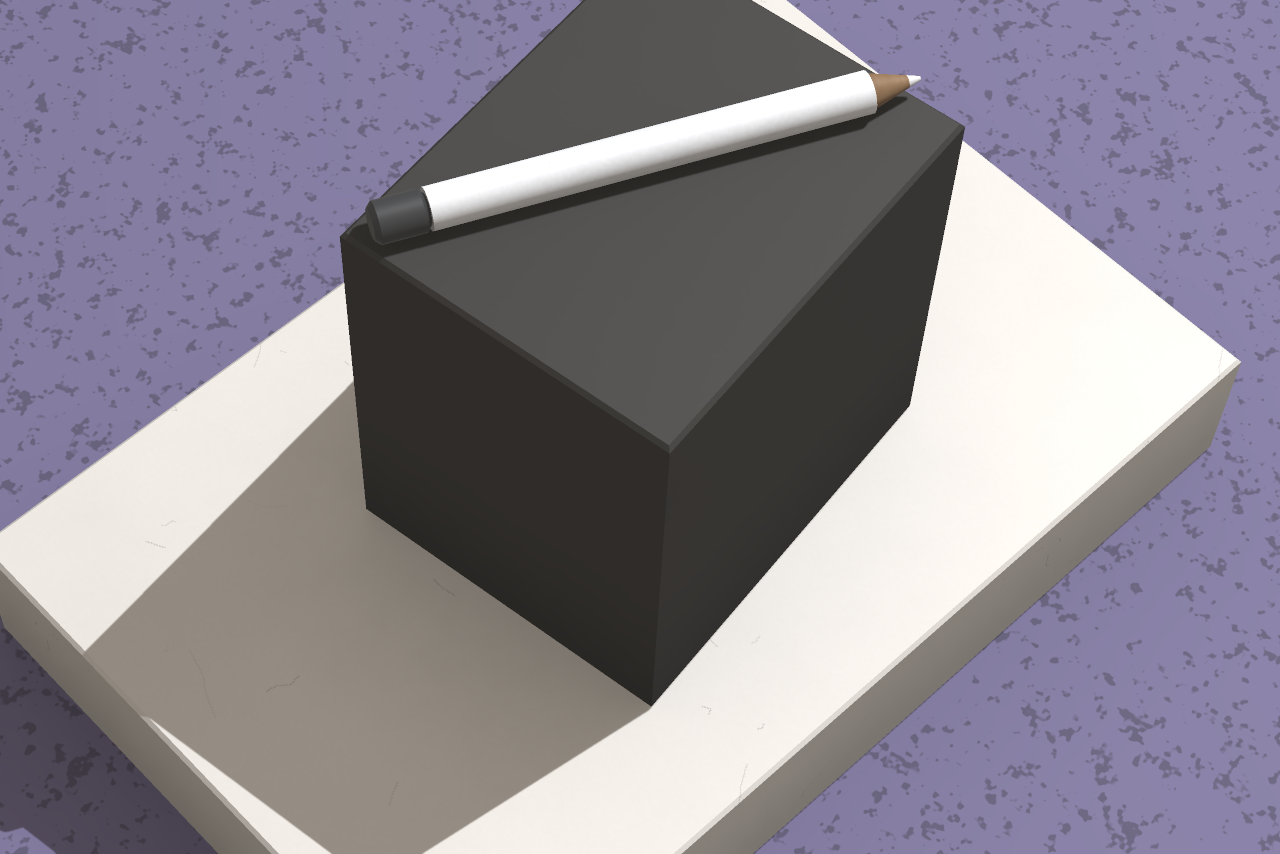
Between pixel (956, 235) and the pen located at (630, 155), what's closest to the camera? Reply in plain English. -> Comparing pixel (956, 235) and the pen located at (630, 155), the smaller distance from the camera belongs to the pen located at (630, 155).
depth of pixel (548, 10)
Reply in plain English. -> From the lens, pixel (548, 10) is about 26.7in away.
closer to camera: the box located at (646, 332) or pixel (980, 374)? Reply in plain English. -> When the box located at (646, 332) and pixel (980, 374) are compared by distance to the camera, the closer is the box located at (646, 332).
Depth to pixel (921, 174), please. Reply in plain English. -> The range from the camera to pixel (921, 174) is 19.7in.
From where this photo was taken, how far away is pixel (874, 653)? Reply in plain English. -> The camera is separated from pixel (874, 653) by 21.7in.
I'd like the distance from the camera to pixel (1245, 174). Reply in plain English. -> Looking through the camera, pixel (1245, 174) is about 25.9in away.
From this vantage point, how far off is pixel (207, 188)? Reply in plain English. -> The camera is separated from pixel (207, 188) by 25.5in.
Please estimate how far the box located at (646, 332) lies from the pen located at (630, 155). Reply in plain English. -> The box located at (646, 332) and the pen located at (630, 155) sit about 1.3in from each other.
